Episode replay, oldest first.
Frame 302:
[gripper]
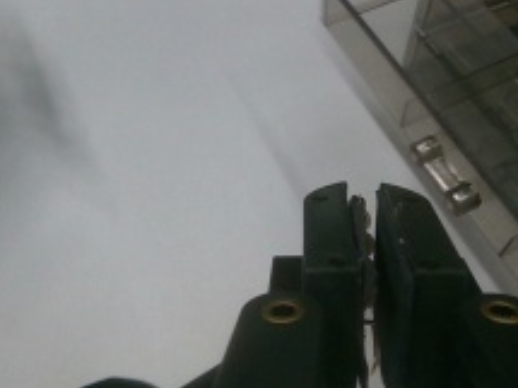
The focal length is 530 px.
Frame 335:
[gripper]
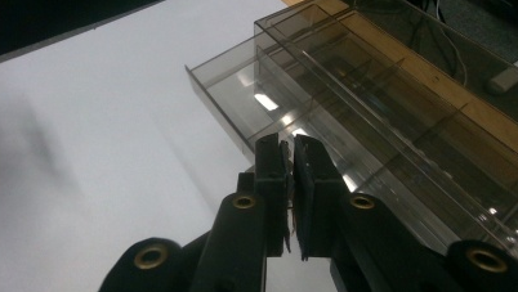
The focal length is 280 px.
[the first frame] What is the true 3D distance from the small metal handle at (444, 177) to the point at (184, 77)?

20.2 cm

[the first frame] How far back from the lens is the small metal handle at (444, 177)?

19.9 cm

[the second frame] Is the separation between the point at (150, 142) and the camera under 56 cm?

yes

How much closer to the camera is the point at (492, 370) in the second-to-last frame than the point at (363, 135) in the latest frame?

13.6 cm

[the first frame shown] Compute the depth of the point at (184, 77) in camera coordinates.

34.7 cm

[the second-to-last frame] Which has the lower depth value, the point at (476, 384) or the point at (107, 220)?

the point at (476, 384)

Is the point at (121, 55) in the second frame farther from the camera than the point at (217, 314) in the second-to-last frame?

yes

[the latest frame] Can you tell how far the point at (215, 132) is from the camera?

30.2 cm

